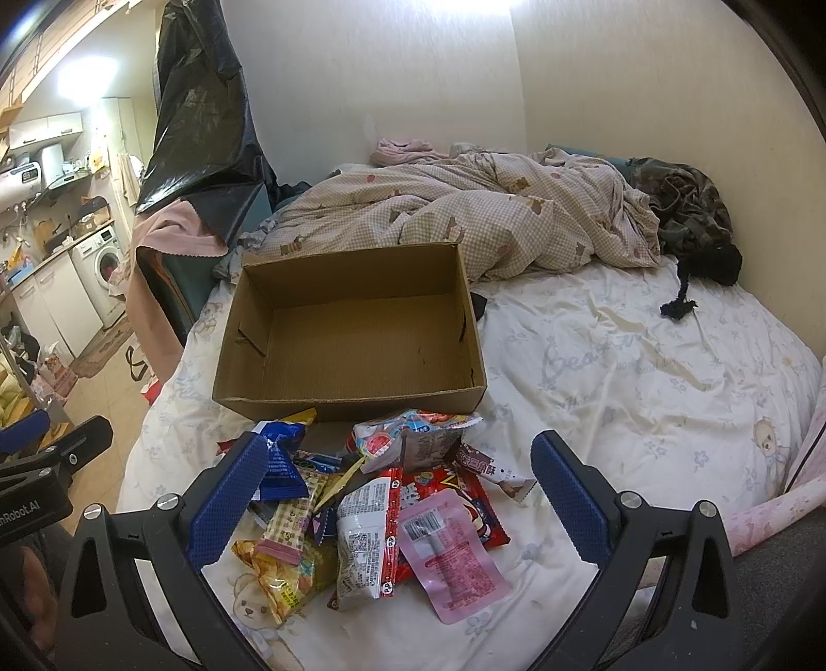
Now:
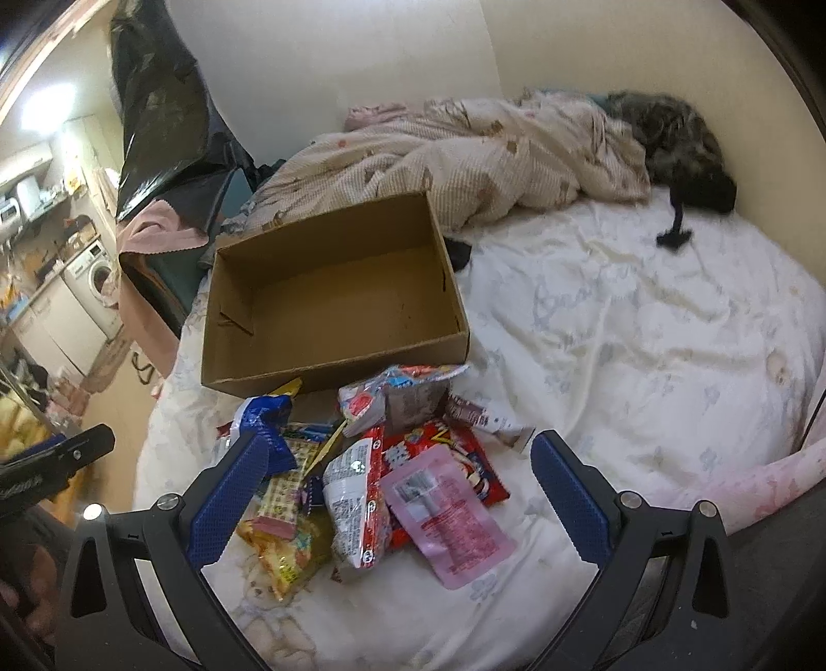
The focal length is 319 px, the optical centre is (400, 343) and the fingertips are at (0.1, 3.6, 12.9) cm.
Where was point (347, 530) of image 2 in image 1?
[365, 562]
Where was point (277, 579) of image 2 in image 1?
[278, 602]
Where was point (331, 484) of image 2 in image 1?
[347, 517]
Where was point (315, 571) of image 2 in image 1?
[312, 597]
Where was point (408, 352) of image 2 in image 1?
[427, 399]
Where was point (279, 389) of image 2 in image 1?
[293, 416]
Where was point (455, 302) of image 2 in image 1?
[474, 356]
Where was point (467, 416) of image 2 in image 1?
[477, 464]
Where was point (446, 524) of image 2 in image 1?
[449, 563]
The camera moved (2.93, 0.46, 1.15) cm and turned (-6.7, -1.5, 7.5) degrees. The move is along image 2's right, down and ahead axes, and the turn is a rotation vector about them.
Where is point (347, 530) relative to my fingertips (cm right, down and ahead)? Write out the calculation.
Match in image 1: (365, 562)
Lens distortion: too large to triangulate
Depth by eye ≈ 15.5 cm
Right of the camera ≈ -3.0 cm
Down from the camera ≈ 10.5 cm
Offset = (right, down, depth) − fingertips = (-3.0, 10.5, 15.5) − (0.1, 3.6, 12.9) = (-3.1, 6.9, 2.6) cm
Would closing now pinch that exact spot? no
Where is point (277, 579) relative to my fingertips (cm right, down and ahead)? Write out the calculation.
Match in image 1: (278, 602)
Lens distortion: too large to triangulate
Depth by eye ≈ 16.9 cm
Right of the camera ≈ -8.8 cm
Down from the camera ≈ 17.0 cm
Offset = (right, down, depth) − fingertips = (-8.8, 17.0, 16.9) − (0.1, 3.6, 12.9) = (-8.9, 13.4, 4.0) cm
Would closing now pinch that exact spot? no
